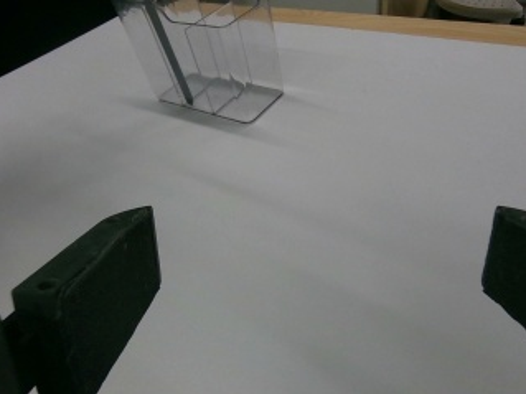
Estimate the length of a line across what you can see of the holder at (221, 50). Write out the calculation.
Physical size ≈ 13.2 cm
Edges: (140, 61), (279, 61)
Size in pixels = 279 − 140 = 139 px
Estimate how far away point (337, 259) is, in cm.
20.9
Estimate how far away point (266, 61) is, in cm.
30.4
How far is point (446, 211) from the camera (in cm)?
22.1
